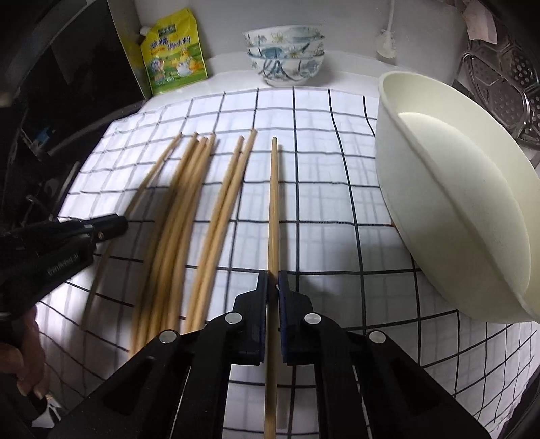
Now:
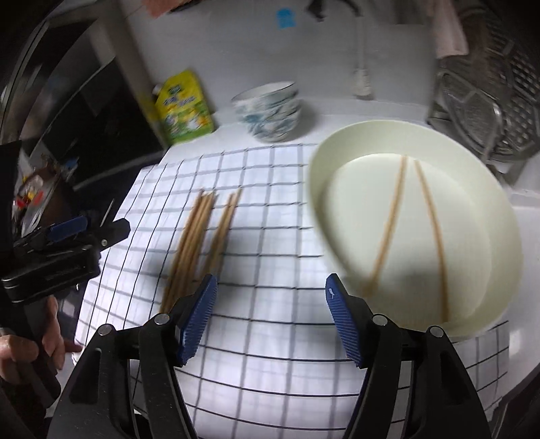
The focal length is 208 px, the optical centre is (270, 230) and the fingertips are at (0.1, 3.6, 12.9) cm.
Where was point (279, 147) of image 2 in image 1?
[302, 90]
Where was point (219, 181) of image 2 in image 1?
[221, 124]
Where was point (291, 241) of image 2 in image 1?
[342, 203]
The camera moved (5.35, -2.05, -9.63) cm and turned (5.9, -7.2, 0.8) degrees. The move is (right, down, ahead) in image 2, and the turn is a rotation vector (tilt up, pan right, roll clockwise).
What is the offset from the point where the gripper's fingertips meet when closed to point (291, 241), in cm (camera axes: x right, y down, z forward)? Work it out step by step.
Match in image 1: (342, 203)
Lens distortion: small
Without the rotation = (342, 203) rotated by (-5.9, 7.2, -0.8) degrees = (372, 223)
Shift in x = 372 - 291 = 81 px
Pixels from centre = 372 - 270 = 102 px
Depth = (focal length × move right - pixels from centre × move ahead) / shift = (208 × 5.35 - 102 × (-9.63)) / 81 = (1112.8 - (-982.26)) / 81 = 2095.06 / 81 = 25.9 cm
Right of the camera = (x - centre x) × depth / focal length = (291 - 270) × 25.9 / 208 = 2.6 cm
Down from the camera = (y - centre y) × depth / focal length = (241 - 230) × 25.9 / 208 = 1.4 cm
Offset = (right, down, depth) - fingertips = (2.6, 1.4, 25.9) - (0.1, 3.6, 12.9) = (2.5, -2.2, 13.0) cm
Between the fingers? no
